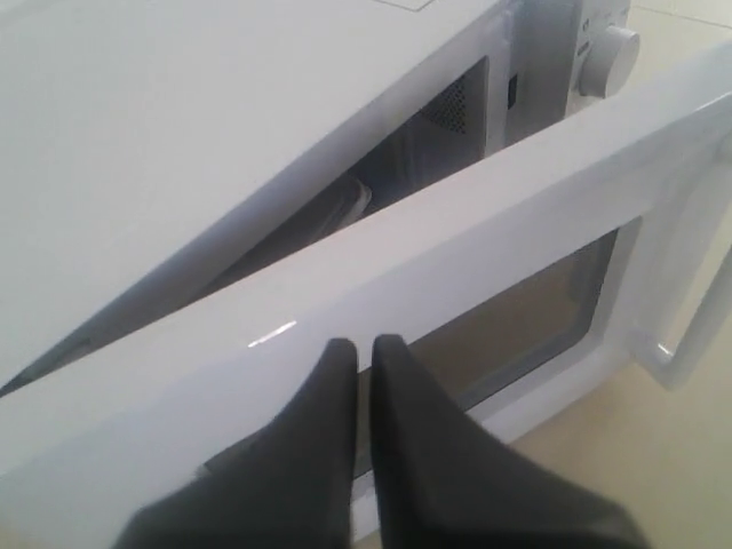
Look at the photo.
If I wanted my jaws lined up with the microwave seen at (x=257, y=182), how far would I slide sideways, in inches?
1.8 in to the left
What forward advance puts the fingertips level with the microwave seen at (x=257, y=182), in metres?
0.128 m
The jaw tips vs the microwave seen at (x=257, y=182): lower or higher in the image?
lower
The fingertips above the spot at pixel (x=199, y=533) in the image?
yes
